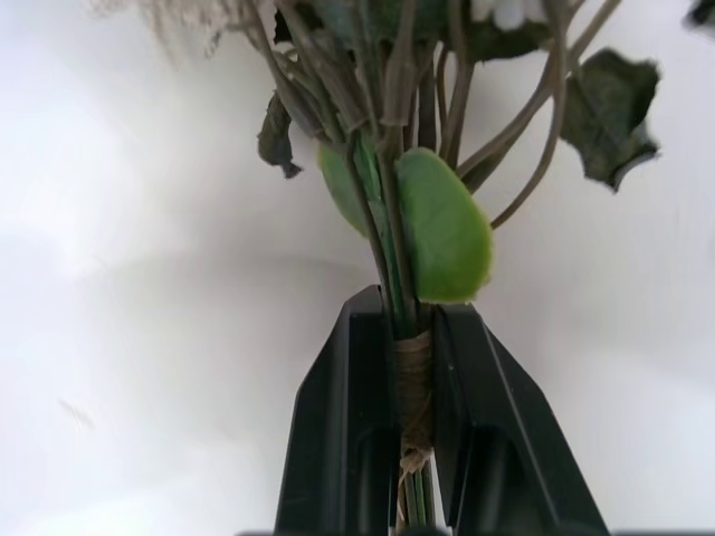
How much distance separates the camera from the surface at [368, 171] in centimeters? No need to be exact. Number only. 8
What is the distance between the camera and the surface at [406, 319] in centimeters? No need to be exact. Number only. 8
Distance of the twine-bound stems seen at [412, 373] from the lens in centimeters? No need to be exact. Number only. 8
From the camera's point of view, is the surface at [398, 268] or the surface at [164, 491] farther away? surface at [164, 491]
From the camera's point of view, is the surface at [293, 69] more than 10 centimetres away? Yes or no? no
